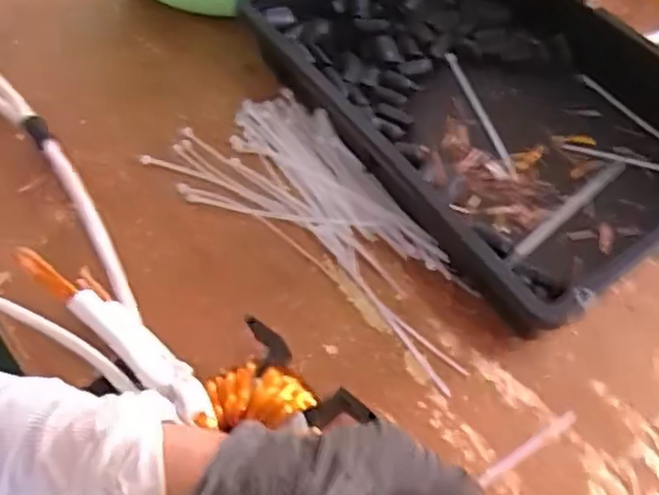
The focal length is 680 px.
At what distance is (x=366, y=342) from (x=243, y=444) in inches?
6.33

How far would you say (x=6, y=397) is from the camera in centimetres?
34.7

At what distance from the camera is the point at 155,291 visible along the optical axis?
0.477m

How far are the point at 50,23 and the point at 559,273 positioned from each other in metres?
0.506

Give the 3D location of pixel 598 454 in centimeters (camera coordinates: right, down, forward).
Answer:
(16.2, 12.3, 40.4)

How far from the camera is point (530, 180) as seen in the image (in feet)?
1.664

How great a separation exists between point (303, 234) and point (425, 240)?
8.7 cm

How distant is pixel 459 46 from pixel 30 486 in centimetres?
44.4

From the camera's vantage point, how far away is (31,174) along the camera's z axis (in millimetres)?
521

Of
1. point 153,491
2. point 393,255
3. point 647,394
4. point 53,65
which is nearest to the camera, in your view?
point 153,491

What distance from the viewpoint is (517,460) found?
401mm

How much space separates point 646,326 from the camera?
44.4 centimetres

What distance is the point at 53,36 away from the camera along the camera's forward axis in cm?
63.1

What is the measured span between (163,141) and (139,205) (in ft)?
0.199

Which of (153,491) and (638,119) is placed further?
(638,119)

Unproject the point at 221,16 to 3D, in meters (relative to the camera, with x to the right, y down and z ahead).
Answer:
(-0.098, -0.213, 0.622)

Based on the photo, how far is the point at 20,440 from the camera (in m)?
0.333

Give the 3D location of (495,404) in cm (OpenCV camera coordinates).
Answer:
(10.4, 9.6, 42.2)

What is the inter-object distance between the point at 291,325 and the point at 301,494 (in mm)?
178

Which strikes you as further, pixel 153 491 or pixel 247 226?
pixel 247 226

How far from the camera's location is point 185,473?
0.303 m

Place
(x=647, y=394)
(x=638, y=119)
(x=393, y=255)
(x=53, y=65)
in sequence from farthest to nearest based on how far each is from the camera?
(x=53, y=65), (x=638, y=119), (x=393, y=255), (x=647, y=394)
